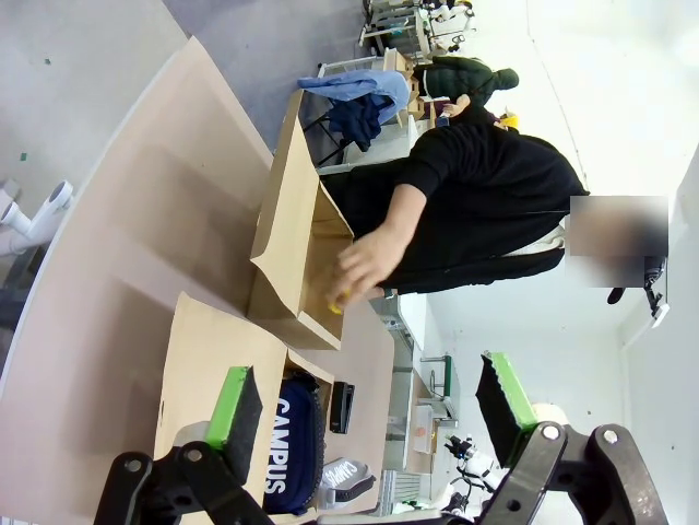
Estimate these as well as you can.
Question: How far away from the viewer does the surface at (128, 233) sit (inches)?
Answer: 14.8 inches.

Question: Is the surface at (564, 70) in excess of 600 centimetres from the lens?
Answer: No.

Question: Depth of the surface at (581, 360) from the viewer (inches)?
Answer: 145.6 inches.

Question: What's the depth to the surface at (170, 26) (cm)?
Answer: 124.0 centimetres.

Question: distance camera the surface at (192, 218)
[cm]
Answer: 47.5 centimetres.

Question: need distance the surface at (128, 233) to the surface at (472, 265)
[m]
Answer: 0.793 metres.

